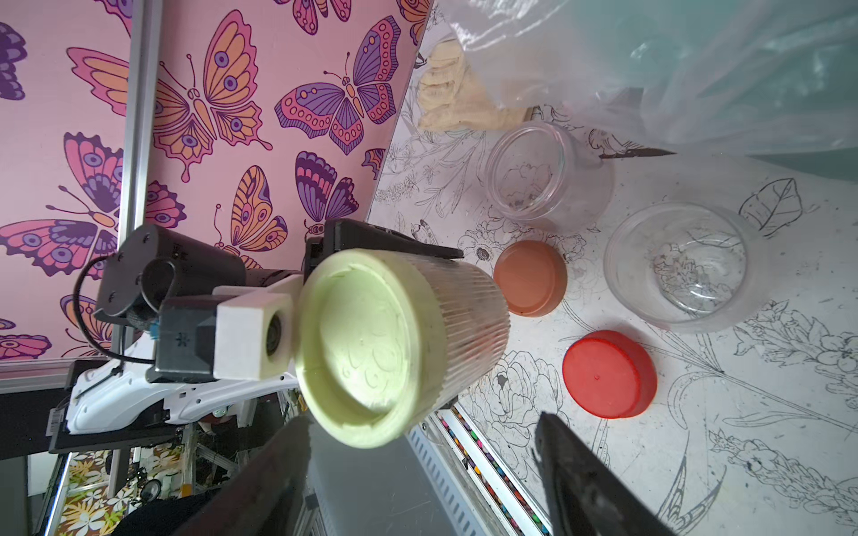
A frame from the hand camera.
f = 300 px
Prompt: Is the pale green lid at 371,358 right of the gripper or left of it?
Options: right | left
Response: left

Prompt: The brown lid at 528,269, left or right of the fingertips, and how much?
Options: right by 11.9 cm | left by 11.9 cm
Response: right by 11.9 cm

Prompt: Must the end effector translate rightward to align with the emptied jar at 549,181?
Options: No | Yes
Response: Yes

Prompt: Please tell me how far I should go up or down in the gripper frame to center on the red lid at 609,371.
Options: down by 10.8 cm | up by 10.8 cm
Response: down by 10.8 cm

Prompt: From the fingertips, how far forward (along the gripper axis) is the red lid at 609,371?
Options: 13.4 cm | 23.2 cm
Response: 13.4 cm

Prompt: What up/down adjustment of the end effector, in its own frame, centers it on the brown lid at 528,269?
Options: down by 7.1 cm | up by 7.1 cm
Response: down by 7.1 cm

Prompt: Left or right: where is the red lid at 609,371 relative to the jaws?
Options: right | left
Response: right

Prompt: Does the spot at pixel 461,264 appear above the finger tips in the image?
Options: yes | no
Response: yes

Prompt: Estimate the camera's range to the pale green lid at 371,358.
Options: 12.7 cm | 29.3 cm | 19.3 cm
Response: 12.7 cm

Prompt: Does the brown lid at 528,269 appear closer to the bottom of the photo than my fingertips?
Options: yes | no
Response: no

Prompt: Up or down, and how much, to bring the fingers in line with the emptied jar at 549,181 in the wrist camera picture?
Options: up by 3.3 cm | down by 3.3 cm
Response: up by 3.3 cm

